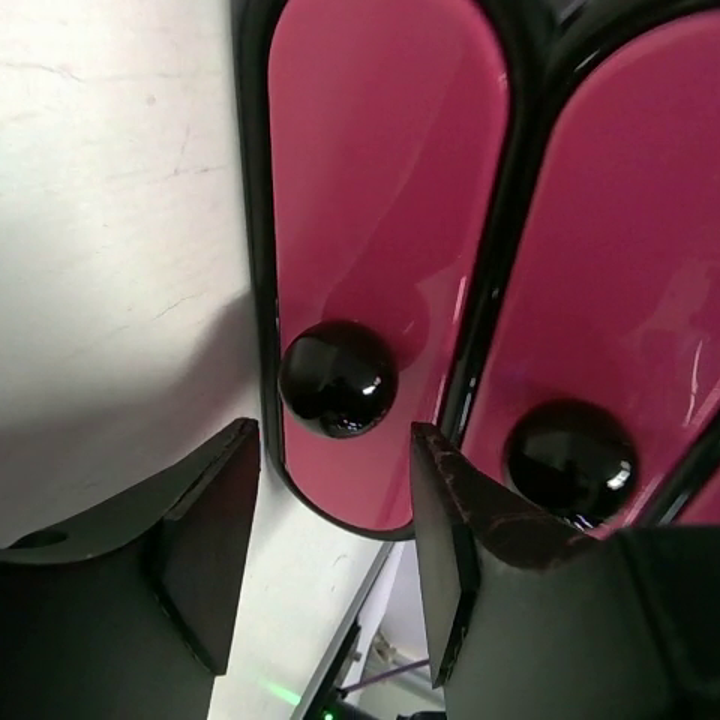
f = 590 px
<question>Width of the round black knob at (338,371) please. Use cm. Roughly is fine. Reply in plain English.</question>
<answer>3cm</answer>
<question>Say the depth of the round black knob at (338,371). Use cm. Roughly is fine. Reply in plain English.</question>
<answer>Somewhere near 15cm.</answer>
